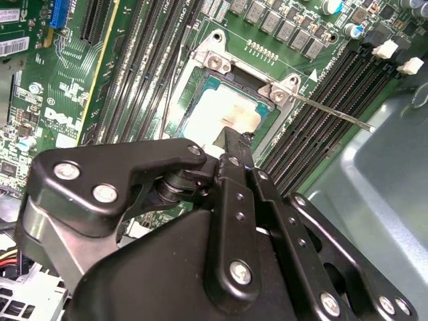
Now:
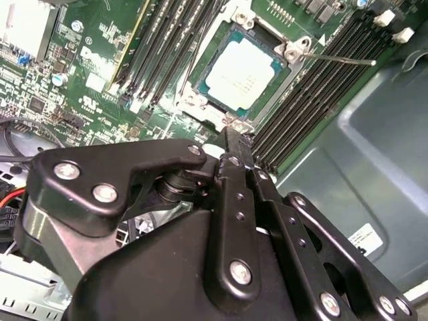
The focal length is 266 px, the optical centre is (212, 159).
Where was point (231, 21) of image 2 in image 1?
[203, 66]
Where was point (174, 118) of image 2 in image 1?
hidden
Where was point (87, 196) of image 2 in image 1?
on the gripper
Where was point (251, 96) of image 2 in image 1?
hidden
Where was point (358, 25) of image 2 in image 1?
[354, 57]
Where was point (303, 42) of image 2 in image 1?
[291, 80]
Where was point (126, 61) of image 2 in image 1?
[91, 123]
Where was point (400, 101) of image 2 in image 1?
[413, 145]
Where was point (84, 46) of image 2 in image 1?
[47, 107]
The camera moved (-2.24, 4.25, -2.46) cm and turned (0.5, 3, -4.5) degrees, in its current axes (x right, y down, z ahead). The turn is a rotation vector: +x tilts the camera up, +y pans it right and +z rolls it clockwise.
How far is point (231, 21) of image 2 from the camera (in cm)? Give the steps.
Same point in image 1: (203, 66)
Lens distortion: small
With the camera's turn undone = (203, 66) rotated by (-0.5, -3, 4.5) degrees = (196, 67)
Shift in y = 67 − 21 = 46 px
Pixels from centre = 67 − 159 = -92 px
Depth = (focal length × move down − pixels from centre × move ahead) ÷ shift = (266 × 4.25 − (-92) × (-2.46)) ÷ 46 = (1130.5 − 226.32) ÷ 46 = 904.18 ÷ 46 = 19.7 cm
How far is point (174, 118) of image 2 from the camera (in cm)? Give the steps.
Same point in image 1: hidden, so can't triangulate
Depth by eye ≈ 23.0 cm
